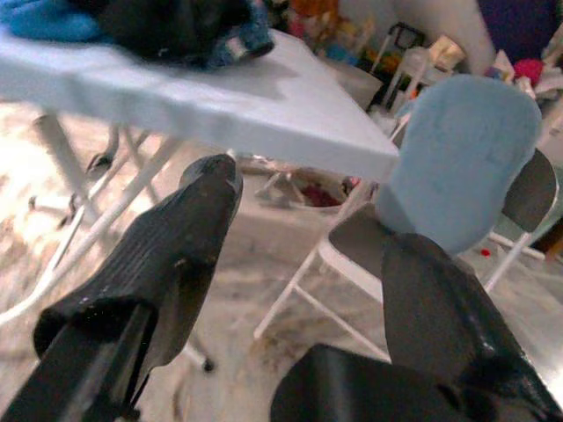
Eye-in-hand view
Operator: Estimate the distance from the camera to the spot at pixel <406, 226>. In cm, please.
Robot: ~93.5 cm
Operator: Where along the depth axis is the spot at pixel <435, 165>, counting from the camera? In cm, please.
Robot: ~88.8 cm
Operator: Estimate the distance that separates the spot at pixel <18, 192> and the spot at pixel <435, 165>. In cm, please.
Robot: ~131.3 cm
